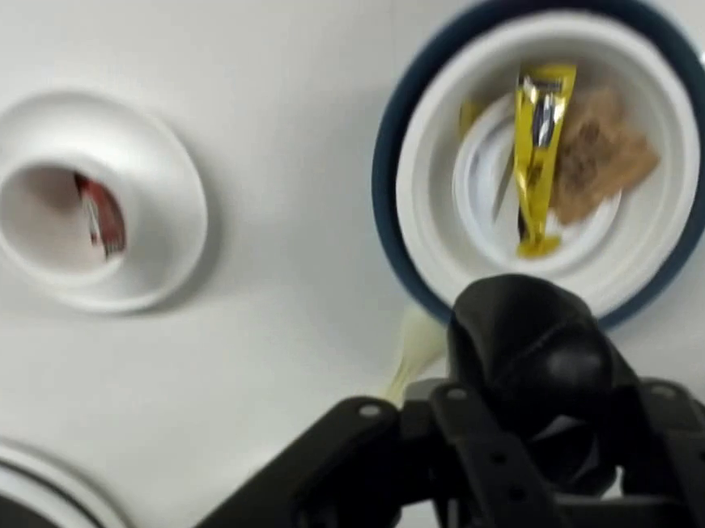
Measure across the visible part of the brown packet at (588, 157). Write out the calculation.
True size ≈ 4.8 cm
Edges: (565, 120), (613, 196)
Size in the image = √((613 − 565)² + (196 − 120)²) = 90 px
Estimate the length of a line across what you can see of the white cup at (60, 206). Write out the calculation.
True size ≈ 6.4 cm
Edges: (43, 155), (87, 285)
Size in the image = √((87 − 43)² + (285 − 155)²) = 137 px
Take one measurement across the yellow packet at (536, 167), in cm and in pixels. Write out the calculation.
True size ≈ 9.9 cm
Edges: (528, 257), (547, 64)
Size in the image = √((547 − 528)² + (257 − 64)²) = 194 px
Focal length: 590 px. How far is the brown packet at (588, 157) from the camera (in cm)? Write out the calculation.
Depth = focal length × true size ÷ size in the image = 590 × 4.8 ÷ 90 = 31.5 cm
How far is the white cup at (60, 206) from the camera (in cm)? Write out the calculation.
Depth = focal length × true size ÷ size in the image = 590 × 6.4 ÷ 137 = 27.6 cm
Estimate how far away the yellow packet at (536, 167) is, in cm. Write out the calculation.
Depth = focal length × true size ÷ size in the image = 590 × 9.9 ÷ 194 = 30.1 cm
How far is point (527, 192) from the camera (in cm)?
31.2
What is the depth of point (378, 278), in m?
0.355
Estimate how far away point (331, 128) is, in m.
0.324
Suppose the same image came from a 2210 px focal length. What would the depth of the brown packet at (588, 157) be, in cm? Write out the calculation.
Depth = focal length × true size ÷ size in the image = 2210 × 4.8 ÷ 90 = 117.9 cm
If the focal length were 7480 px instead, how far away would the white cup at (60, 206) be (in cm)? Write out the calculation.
Depth = focal length × true size ÷ size in the image = 7480 × 6.4 ÷ 137 = 349.4 cm
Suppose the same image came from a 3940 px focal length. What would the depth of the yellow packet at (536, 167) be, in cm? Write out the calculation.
Depth = focal length × true size ÷ size in the image = 3940 × 9.9 ÷ 194 = 201.1 cm
